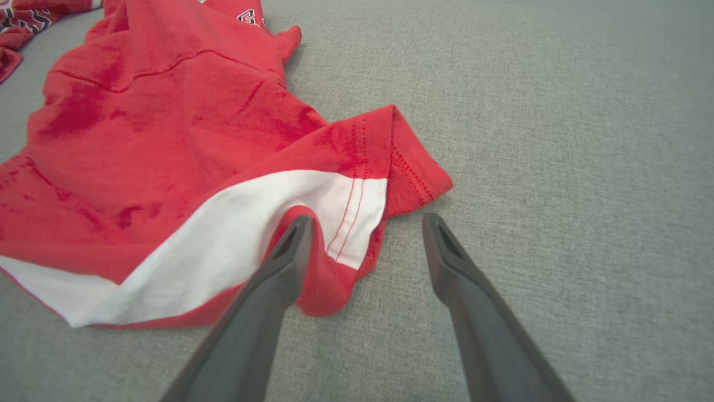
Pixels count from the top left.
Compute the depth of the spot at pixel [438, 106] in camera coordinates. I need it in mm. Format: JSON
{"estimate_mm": 189}
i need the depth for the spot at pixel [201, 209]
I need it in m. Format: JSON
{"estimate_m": 0.106}
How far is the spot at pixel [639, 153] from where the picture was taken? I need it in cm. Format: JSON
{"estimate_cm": 16.3}
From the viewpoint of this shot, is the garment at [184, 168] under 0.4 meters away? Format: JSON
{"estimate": true}
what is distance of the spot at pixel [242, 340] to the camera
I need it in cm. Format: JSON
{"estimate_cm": 6.1}
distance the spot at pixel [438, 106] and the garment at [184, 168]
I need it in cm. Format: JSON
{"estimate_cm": 16.7}
